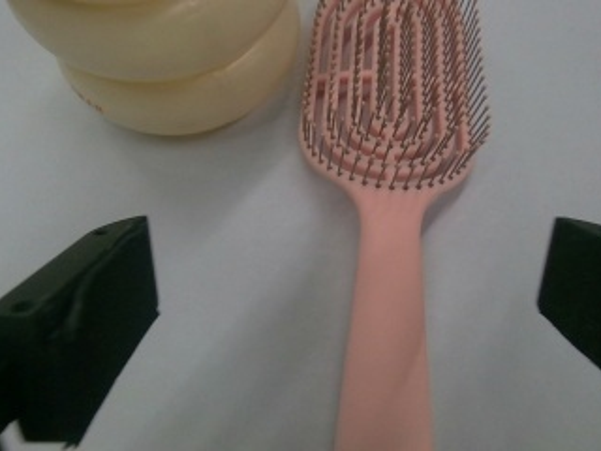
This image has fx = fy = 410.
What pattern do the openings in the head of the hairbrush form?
The openings form curved, nested loops, a bit like a maze.

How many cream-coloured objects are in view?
There is one cream-coloured object in view.

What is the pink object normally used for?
It is normally used for brushing or detangling hair.

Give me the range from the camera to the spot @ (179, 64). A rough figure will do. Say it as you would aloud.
fourteen centimetres

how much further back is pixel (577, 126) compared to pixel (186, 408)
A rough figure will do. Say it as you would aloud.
three centimetres

